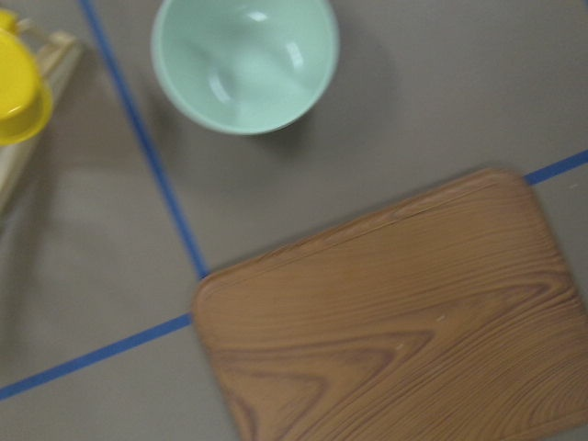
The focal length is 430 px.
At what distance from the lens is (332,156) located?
365 millimetres

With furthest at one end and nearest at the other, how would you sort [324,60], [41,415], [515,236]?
[41,415]
[515,236]
[324,60]

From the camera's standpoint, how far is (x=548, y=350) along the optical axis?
1.109ft

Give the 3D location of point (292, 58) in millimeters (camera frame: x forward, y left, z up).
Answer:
(362, 2, 139)

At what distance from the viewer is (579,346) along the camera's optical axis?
33.6cm

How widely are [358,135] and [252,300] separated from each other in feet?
0.544

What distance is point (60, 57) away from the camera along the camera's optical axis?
35.9 centimetres

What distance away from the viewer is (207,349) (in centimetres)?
35.6

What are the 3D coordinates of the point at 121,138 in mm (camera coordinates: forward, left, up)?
(378, 153, 75)

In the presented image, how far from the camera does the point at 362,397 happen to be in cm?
34.5

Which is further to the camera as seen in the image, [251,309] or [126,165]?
[126,165]

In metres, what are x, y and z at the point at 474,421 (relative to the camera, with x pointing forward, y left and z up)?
(0.339, -0.143, -0.158)

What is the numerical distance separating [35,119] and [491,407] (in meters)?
0.413

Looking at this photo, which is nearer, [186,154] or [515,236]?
[515,236]

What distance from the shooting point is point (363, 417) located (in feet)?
1.130

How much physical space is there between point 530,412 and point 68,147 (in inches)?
17.59

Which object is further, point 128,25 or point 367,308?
point 128,25

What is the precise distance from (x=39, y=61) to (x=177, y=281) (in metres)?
0.219

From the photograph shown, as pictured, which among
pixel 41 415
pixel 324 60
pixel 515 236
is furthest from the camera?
pixel 41 415

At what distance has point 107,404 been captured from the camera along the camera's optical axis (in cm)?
36.9

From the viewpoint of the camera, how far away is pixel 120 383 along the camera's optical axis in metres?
0.369

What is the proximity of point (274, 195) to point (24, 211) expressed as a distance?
0.225 metres

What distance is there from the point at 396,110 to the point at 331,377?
228 mm
